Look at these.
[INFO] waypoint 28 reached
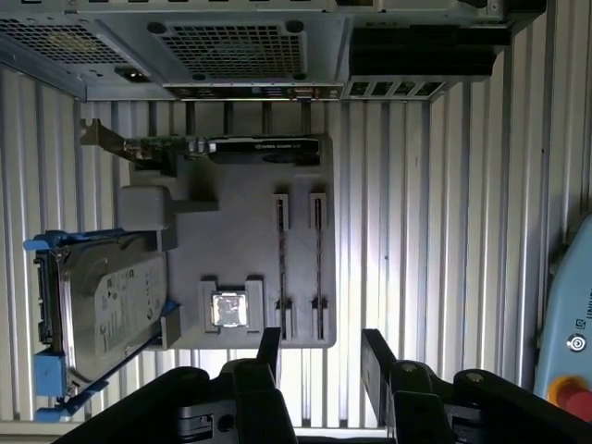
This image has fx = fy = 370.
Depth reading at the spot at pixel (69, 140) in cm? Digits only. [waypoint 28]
37.4
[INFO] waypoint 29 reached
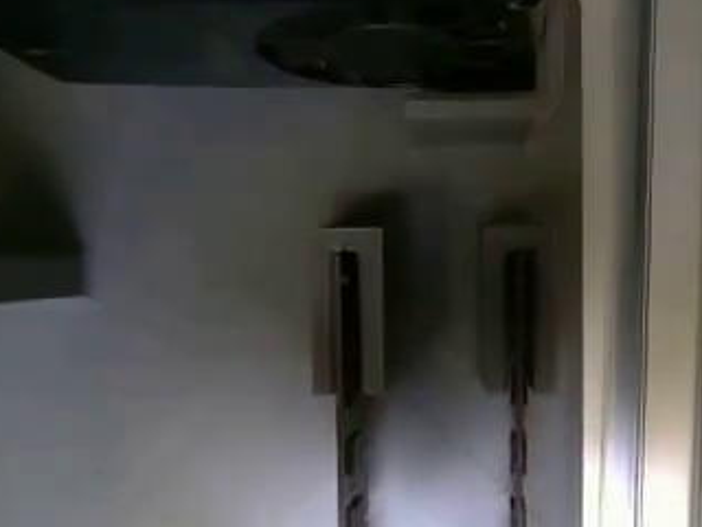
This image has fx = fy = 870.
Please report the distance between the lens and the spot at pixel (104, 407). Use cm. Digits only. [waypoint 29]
20.9
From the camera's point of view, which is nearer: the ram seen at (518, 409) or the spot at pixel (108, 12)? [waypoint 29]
spot at pixel (108, 12)
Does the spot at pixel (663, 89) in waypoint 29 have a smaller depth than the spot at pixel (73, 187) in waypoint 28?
yes
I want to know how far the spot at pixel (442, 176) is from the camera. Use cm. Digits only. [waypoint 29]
20.0
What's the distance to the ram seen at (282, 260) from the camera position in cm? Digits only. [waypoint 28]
36.5
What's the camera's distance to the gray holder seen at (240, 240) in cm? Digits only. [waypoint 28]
36.8
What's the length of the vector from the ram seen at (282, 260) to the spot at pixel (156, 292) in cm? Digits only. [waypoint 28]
12.4
